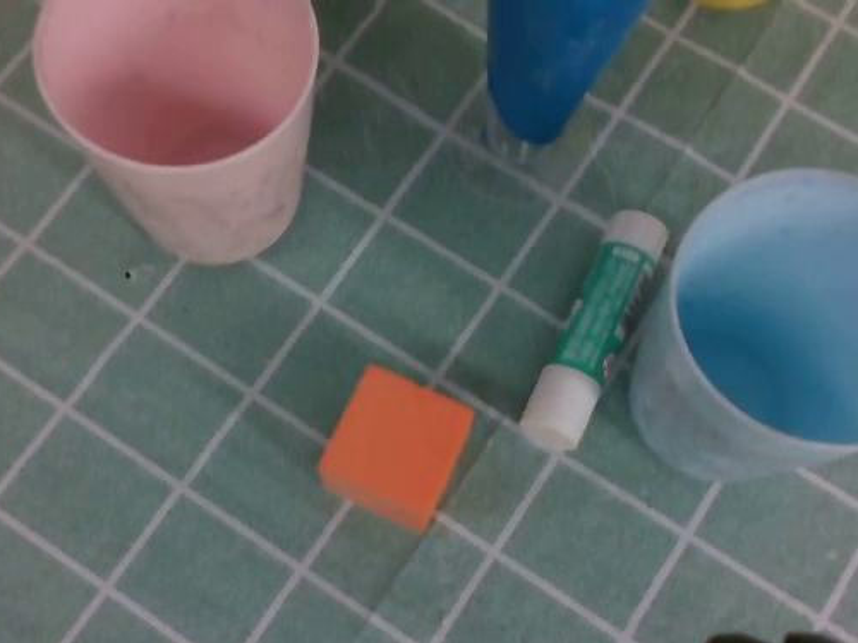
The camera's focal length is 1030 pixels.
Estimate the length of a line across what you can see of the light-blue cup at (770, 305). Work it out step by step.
True span ≈ 9.2 cm
Edges: (770, 174), (770, 475)
Apparent span = 475 − 174 = 301 px
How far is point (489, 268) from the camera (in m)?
0.376
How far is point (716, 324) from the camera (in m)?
0.373
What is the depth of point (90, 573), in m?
0.348
